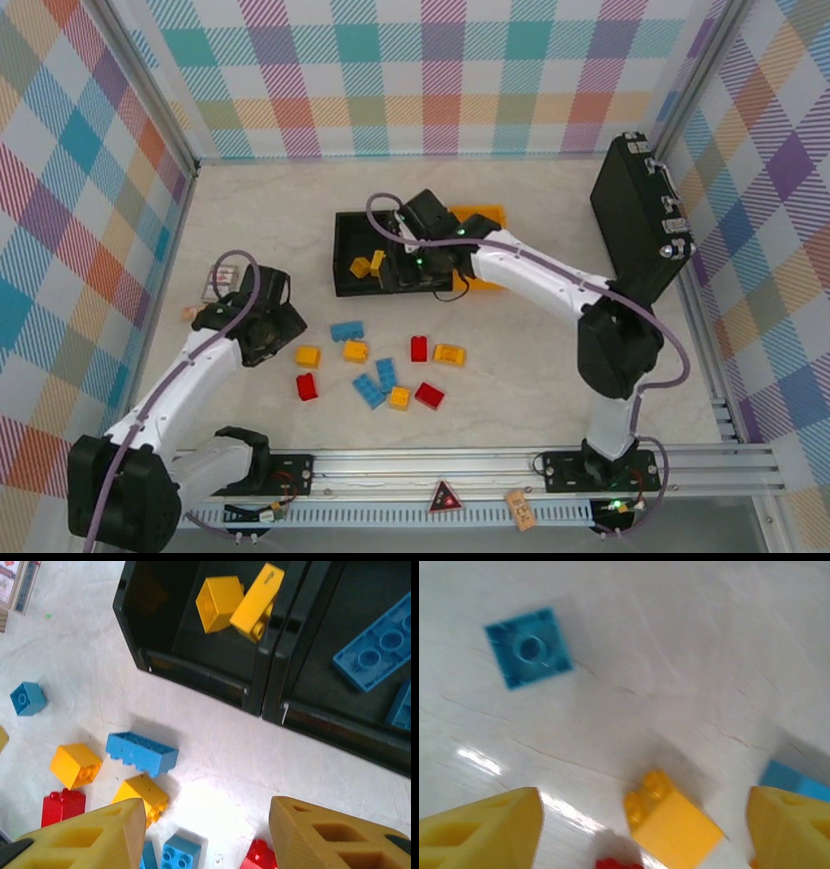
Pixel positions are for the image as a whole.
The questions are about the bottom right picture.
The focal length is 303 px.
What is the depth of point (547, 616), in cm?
13.8
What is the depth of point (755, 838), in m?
0.088
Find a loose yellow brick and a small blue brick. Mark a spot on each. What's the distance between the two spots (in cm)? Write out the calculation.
Loose yellow brick: pixel (680, 830), depth: about 14.7 cm
Small blue brick: pixel (529, 648), depth: about 14.0 cm
Difference in the image plane: about 11.4 cm
Depth difference = 14.7 - 14.0 = 0.7 cm
Straight-line distance = sqrt(difference in the image plane^2 + depth difference^2) = sqrt(11.4^2 + 0.7^2) = 11.4 cm
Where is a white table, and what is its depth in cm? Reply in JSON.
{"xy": [707, 619], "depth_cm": 17.4}
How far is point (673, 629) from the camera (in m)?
0.171
